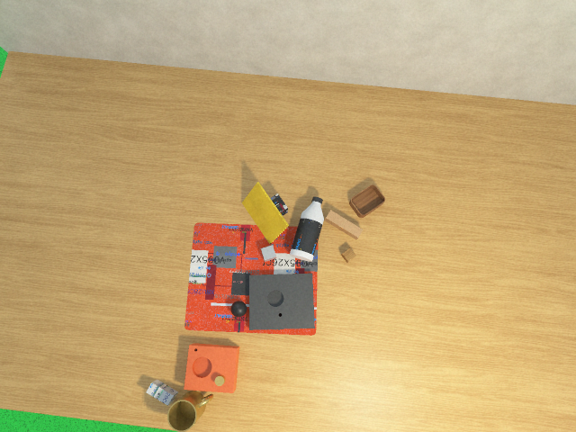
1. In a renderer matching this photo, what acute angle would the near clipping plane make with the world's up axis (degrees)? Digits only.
77
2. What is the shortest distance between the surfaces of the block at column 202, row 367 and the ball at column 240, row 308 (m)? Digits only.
0.076
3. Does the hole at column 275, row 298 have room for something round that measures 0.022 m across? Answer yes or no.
yes
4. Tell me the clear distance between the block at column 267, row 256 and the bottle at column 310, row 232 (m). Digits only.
0.036
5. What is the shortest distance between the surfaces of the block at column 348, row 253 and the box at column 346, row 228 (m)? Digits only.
0.033
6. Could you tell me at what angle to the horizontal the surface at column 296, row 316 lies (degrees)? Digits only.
0
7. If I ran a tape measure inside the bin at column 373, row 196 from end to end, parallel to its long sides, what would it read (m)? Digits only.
0.082
